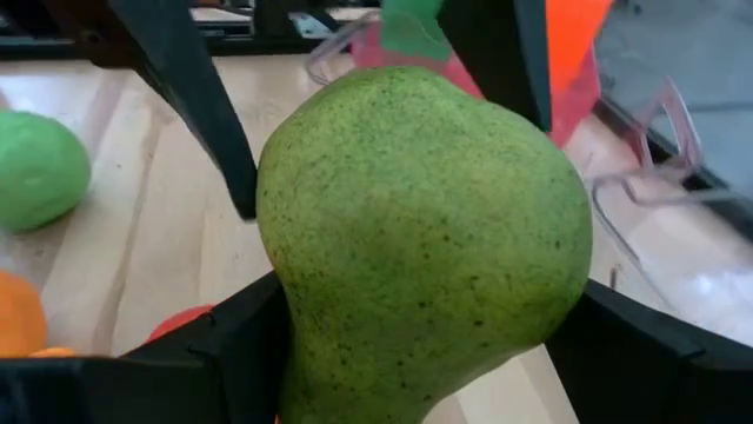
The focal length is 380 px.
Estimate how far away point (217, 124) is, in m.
0.081
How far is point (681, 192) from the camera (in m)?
0.359
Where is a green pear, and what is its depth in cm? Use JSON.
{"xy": [425, 211], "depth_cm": 6.3}
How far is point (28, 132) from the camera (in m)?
0.242
